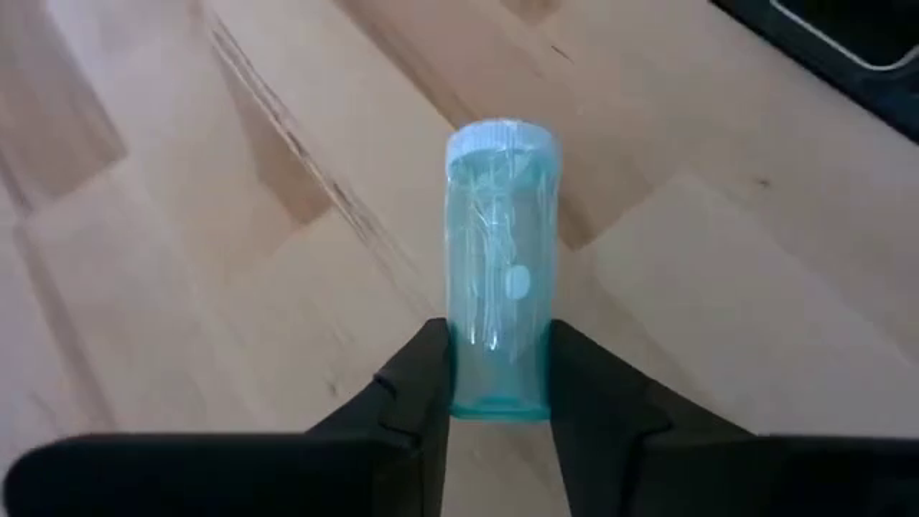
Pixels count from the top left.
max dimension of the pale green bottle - 66 mm
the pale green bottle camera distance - 101 mm
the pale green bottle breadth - 24 mm
